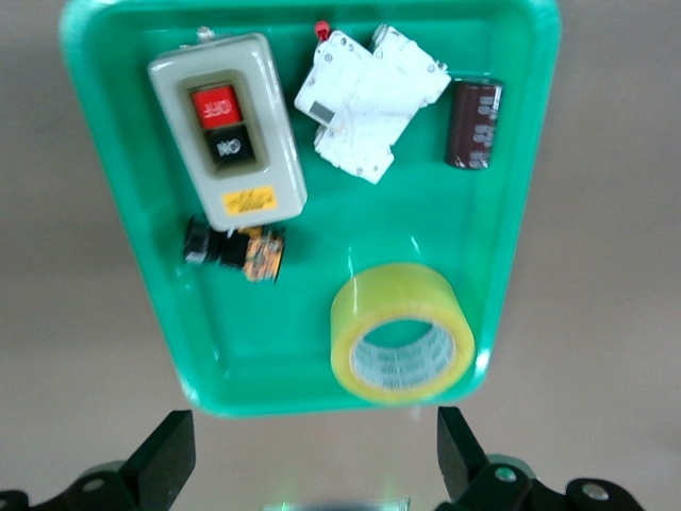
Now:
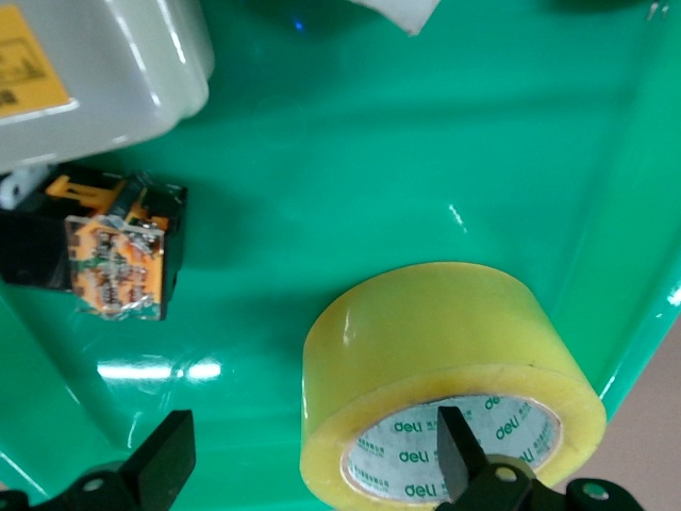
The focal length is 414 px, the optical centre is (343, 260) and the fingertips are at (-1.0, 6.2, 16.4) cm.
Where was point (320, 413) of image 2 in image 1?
[341, 327]
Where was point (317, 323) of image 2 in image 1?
[339, 292]
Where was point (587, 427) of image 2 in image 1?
[465, 339]
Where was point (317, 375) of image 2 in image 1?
[339, 313]
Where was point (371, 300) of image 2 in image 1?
[365, 279]
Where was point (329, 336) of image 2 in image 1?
[345, 295]
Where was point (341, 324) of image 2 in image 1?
[351, 289]
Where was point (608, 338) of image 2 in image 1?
[480, 301]
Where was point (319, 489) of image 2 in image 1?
[339, 371]
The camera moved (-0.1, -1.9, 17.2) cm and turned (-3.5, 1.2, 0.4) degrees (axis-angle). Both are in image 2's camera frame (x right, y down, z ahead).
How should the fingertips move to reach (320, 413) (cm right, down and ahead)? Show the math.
In image 1: (341, 327)
Lens distortion: small
Without the rotation = (341, 327) rotated by (3.5, -1.2, -0.4) degrees = (333, 301)
Parallax in y = 301 - 413 = -112 px
Pixels from centre = 301 - 260 = 41 px
Depth = (focal length × move down - pixels from centre × move ahead) / parallax = (414 × (-1.9) - 41 × 17.2) / (-112) = (-786.6 - 705.2) / (-112) = -1491.8 / (-112) = 13.3 cm
Right of the camera = (x - centre x) × depth / focal length = (320 - 343) × 13.3 / 414 = -0.7 cm
Down from the camera = (y - centre y) × depth / focal length = (413 - 260) × 13.3 / 414 = 4.9 cm
From the fingertips = (right, down, depth) - fingertips = (-0.7, 4.9, 13.3) - (-1.0, 6.2, 16.4) = (0.3, -1.3, -3.1) cm
Between the fingers? maybe
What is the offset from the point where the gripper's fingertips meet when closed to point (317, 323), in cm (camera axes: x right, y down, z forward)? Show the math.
In image 1: (339, 292)
Lens distortion: small
Without the rotation = (339, 292) rotated by (3.5, -1.2, -0.4) degrees = (330, 267)
Parallax in y = 267 - 323 = -56 px
Pixels from centre = 267 - 260 = 7 px
Depth = (focal length × move down - pixels from centre × move ahead) / parallax = (414 × (-1.9) - 7 × 17.2) / (-56) = (-786.6 - 120.4) / (-56) = -907 / (-56) = 16.2 cm
Right of the camera = (x - centre x) × depth / focal length = (317 - 343) × 16.2 / 414 = -1.0 cm
Down from the camera = (y - centre y) × depth / focal length = (323 - 260) × 16.2 / 414 = 2.5 cm
From the fingertips = (right, down, depth) - fingertips = (-1.0, 2.5, 16.2) - (-1.0, 6.2, 16.4) = (0.0, -3.7, -0.2) cm
Between the fingers? no
